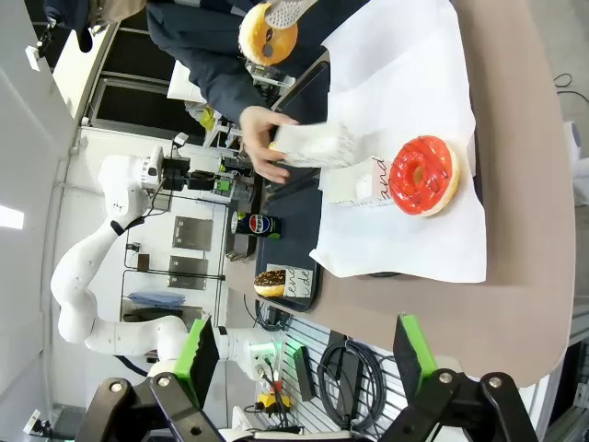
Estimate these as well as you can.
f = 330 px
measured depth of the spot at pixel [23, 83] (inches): 73.3
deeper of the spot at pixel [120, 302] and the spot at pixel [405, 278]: spot at pixel [120, 302]
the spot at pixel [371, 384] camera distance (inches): 24.8
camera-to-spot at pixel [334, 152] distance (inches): 17.9
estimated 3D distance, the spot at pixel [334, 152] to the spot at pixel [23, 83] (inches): 112.9
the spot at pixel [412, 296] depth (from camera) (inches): 15.2
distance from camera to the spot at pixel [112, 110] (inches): 130.3
